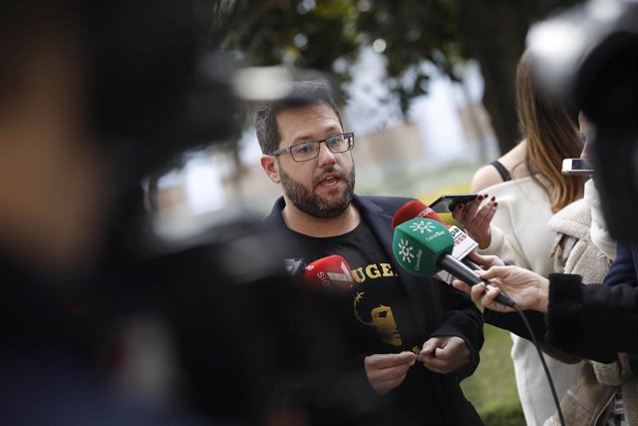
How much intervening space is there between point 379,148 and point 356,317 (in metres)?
11.5

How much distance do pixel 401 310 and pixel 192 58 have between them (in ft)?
5.17

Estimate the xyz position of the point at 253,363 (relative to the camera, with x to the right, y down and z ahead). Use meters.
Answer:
(-0.08, 0.19, 1.04)

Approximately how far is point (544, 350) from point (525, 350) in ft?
1.63

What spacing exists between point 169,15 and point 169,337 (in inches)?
14.6

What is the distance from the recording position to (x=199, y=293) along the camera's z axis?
100cm

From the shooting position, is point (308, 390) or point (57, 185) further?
point (308, 390)

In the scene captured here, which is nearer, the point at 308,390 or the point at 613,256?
the point at 308,390

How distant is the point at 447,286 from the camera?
103 inches

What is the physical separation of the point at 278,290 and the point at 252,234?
0.32 ft

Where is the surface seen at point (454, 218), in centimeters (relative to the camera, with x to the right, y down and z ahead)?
(41, 2, 248)

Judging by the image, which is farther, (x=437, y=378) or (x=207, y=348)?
(x=437, y=378)

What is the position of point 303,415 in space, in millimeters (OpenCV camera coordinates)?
(-22, 285, 1150)

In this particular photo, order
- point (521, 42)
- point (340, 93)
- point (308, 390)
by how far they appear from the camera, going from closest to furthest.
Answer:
point (308, 390) → point (340, 93) → point (521, 42)

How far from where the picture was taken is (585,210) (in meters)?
2.62

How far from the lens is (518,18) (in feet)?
24.7

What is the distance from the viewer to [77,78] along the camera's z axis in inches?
35.1

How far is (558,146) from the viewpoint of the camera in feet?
9.73

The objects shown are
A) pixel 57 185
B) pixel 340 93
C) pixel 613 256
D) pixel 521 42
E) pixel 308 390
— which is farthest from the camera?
pixel 521 42

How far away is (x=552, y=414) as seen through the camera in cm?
297

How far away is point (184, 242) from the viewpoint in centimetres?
99

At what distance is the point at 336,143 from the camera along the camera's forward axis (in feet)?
8.20

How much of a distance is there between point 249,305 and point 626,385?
1684mm
